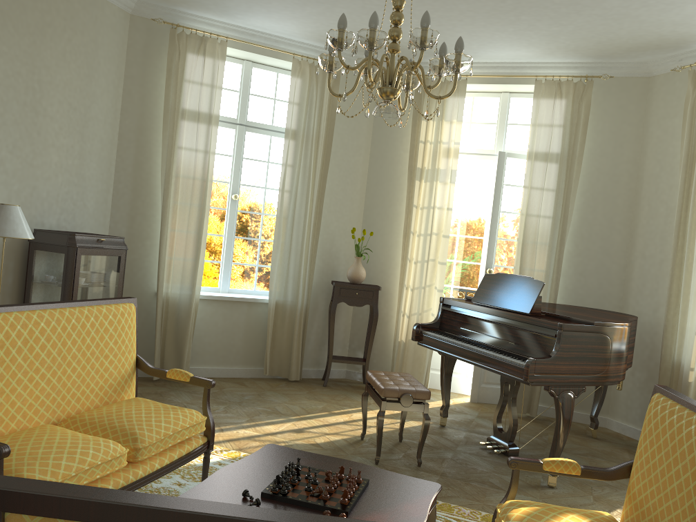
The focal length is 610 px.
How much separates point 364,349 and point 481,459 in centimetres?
233

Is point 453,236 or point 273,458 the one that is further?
point 453,236

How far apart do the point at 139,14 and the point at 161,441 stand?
450 cm

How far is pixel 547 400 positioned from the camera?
6302mm

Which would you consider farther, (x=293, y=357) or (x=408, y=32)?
(x=293, y=357)

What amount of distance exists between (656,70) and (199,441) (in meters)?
5.39

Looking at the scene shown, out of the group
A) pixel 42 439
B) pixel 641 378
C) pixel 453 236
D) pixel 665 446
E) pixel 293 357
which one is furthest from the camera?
pixel 453 236

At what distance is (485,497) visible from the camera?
3.96 meters

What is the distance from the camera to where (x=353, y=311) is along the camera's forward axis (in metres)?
7.03

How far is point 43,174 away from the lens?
5.10 m

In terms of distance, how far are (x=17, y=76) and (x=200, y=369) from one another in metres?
3.18

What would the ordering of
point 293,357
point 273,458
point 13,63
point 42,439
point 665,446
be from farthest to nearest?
point 293,357 > point 13,63 > point 273,458 > point 42,439 > point 665,446

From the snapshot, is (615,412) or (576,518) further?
(615,412)

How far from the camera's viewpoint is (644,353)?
580cm

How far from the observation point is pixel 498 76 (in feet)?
20.8

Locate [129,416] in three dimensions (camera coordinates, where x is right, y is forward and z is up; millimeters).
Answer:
(-1066, 2982, -756)

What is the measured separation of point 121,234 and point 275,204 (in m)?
1.72

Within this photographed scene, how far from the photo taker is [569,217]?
6.09m

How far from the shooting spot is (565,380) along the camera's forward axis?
4.18 m

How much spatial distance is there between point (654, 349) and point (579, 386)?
1.89m

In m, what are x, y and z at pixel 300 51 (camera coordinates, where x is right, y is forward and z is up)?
(-0.51, 6.53, 2.23)

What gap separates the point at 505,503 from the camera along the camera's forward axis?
8.24ft

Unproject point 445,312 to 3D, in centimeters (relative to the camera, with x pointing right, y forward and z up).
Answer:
(87, 543, -46)
